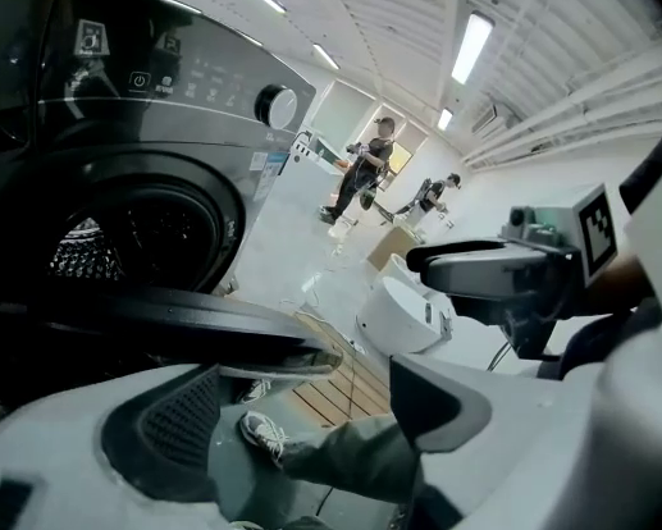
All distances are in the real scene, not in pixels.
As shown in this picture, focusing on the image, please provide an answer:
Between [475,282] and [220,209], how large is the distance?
1.252 feet

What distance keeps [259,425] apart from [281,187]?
2899mm

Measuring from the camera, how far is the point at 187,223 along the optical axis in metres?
0.303

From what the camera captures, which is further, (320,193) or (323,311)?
(320,193)

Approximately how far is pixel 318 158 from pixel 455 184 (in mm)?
2338

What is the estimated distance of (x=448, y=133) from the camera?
398.0 cm

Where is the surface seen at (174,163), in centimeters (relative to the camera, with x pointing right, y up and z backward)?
(-18.3, 12.5, -17.1)

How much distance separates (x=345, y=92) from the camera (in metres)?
4.445

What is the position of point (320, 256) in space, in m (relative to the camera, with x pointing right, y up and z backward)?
(-0.108, 0.090, -2.063)

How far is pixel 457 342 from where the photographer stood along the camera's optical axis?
4.115 feet

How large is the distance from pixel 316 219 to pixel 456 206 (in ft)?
9.985

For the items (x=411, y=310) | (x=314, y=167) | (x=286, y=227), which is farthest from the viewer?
(x=314, y=167)

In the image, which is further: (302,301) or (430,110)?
(430,110)

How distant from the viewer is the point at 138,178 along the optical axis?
144 millimetres

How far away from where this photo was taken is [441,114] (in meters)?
3.131

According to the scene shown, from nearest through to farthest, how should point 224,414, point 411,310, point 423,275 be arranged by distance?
1. point 423,275
2. point 224,414
3. point 411,310

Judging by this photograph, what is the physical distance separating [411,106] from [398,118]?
56.1 cm

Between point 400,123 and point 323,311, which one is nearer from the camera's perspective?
point 323,311

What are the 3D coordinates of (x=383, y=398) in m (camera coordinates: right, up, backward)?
(0.367, -0.880, -1.128)

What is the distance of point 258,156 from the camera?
28.8cm

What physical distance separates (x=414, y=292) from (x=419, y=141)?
15.910ft

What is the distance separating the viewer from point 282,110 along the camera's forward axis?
0.782 ft

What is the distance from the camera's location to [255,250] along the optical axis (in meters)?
1.538
